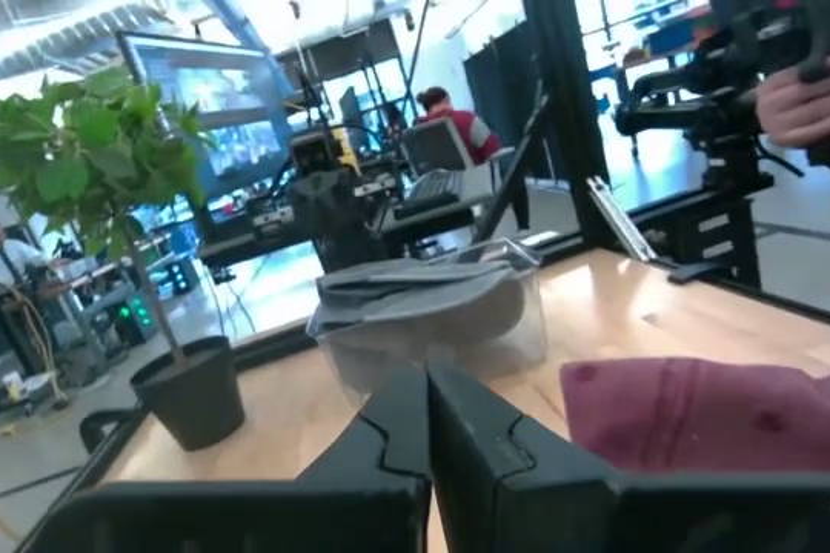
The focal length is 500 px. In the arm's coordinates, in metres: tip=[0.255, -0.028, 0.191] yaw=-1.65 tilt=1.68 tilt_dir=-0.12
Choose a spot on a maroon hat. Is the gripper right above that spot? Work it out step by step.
Maroon hat: at (706, 407)
Where the gripper would land: below the image
Gap right in the image ~ 0.099 m
Gap up in the image ~ 0.073 m
Image right, in the arm's axes = (cos(yaw), sin(yaw)) = (cos(-1.65), sin(-1.65)) = (-0.079, -0.997)
Image up, in the arm's axes = (-sin(yaw), cos(yaw)) = (0.997, -0.079)
Move = gap right * image right + gap up * image up = 0.099 * (-0.079, -0.997) + 0.073 * (0.997, -0.079) = (0.065, -0.104) m
Target = tip + move = (0.255, -0.028) + (0.065, -0.104) = (0.320, -0.132) m
Distance to move = sqrt(0.065**2 + (-0.104)**2) = 0.123 m
Lined up (within 0.02 m)? 0.123 >= 0.02, so no
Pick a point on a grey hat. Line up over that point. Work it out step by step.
Grey hat: at (415, 292)
Where the gripper would land: below the image
Gap right in the image ~ 0.006 m
Gap up in the image ~ 0.367 m
Image right, in the arm's axes = (cos(yaw), sin(yaw)) = (cos(-1.65), sin(-1.65)) = (-0.079, -0.997)
Image up, in the arm's axes = (-sin(yaw), cos(yaw)) = (0.997, -0.079)
Move = gap right * image right + gap up * image up = 0.006 * (-0.079, -0.997) + 0.367 * (0.997, -0.079) = (0.365, -0.035) m
Target = tip + move = (0.255, -0.028) + (0.365, -0.035) = (0.620, -0.063) m
Distance to move = sqrt(0.365**2 + (-0.035)**2) = 0.367 m
Lined up before moving (within 0.02 m)? 0.367 >= 0.02, so no
